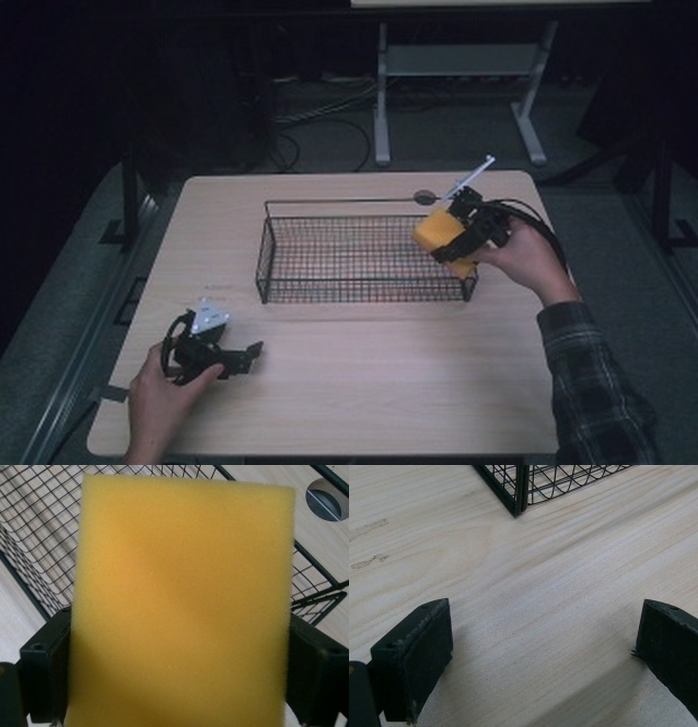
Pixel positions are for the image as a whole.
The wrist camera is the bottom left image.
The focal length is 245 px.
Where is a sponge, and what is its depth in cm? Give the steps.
Location: (179, 611)
Edge pixels: (73, 603), (289, 616)
Size in pixels = sqrt((289 - 73)^2 + (616 - 603)^2) = 216 px
Real size: about 6.5 cm
Distance = focal length * real size / size in pixels = 245 * 6.5 / 216 = 7.4 cm
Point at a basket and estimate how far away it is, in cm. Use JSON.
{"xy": [11, 527], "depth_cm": 23.4}
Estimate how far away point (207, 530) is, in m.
0.069
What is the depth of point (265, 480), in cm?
25.1
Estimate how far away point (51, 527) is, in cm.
23.6
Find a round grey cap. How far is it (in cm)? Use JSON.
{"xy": [327, 499], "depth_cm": 26.6}
